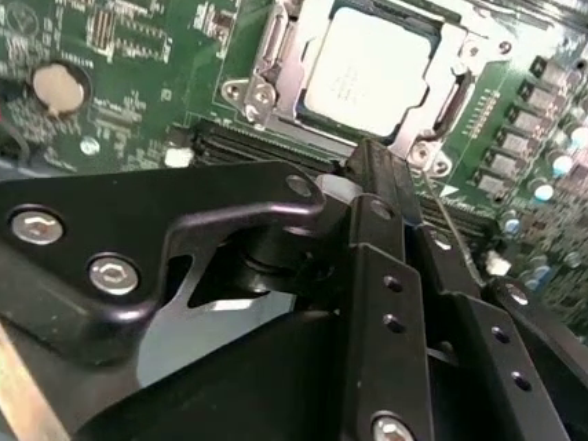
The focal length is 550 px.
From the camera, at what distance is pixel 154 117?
23.5 centimetres

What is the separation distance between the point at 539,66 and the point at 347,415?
18.9 cm

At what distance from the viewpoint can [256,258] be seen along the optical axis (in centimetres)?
10.9

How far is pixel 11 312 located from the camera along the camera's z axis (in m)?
0.072

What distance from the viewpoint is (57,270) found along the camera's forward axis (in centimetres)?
7.0

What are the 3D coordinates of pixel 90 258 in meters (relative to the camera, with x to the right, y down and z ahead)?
(-0.027, 0.005, 0.074)

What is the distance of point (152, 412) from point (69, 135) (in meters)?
0.206

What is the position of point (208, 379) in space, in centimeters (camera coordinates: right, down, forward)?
(-1.0, 2.0, 6.9)

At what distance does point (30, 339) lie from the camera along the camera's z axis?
0.238ft

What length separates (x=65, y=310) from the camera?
0.068 m

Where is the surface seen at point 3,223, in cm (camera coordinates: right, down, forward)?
(-3.7, 0.0, 7.2)

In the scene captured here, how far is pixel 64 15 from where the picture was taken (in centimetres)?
21.5

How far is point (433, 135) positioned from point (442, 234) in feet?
0.349

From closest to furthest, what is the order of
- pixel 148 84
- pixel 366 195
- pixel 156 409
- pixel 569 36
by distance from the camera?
pixel 156 409
pixel 366 195
pixel 569 36
pixel 148 84

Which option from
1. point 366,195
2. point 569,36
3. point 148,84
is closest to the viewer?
point 366,195

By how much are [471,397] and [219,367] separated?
3.9 centimetres

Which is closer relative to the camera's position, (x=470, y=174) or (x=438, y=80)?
(x=438, y=80)

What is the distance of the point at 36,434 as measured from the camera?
7.0 centimetres

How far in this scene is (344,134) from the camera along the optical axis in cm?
22.6

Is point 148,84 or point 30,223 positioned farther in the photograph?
point 148,84

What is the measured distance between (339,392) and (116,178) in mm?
49

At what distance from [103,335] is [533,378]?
64 mm

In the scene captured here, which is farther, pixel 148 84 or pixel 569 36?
pixel 148 84
